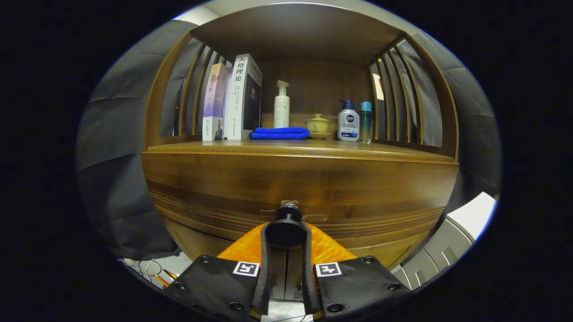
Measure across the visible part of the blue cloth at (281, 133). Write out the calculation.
Physical size: about 13.4 cm
Edges: (251, 133), (309, 133)
Apparent size = 309 - 251 = 58 px
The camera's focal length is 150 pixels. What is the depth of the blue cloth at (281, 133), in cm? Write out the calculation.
Distance = focal length * physical size / apparent size = 150 * 13.4 / 58 = 34.7 cm
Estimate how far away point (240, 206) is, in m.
0.155
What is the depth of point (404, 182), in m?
0.130
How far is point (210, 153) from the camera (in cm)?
14.7
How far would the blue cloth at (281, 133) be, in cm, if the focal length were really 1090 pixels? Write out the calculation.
Distance = focal length * physical size / apparent size = 1090 * 13.4 / 58 = 251.8 cm
